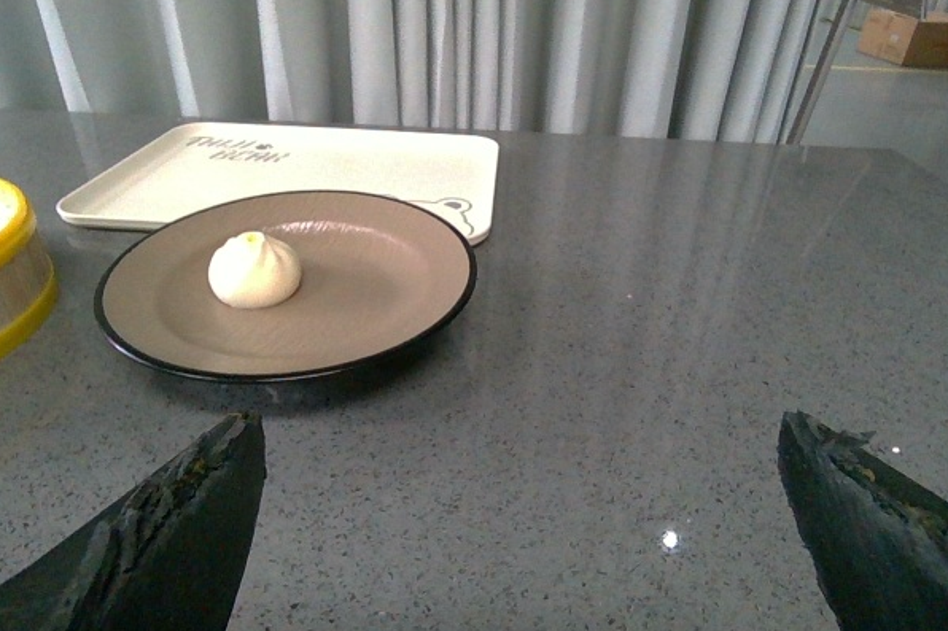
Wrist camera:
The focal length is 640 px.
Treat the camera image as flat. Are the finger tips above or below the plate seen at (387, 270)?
The finger tips appear below the plate seen at (387, 270) in the camera image.
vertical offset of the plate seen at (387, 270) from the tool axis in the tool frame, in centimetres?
The up/down offset of the plate seen at (387, 270) from the tool axis, in the tool frame, is 13.5 centimetres down.
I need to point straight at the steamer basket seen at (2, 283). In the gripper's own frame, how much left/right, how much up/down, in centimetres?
Move 27.8 centimetres to the left and 11.4 centimetres down.
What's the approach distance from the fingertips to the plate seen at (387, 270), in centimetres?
About 30.0 centimetres, forward only.
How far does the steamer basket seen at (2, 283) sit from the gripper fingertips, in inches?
About 15.3 inches straight-line.
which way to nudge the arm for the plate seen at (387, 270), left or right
I'd say left.
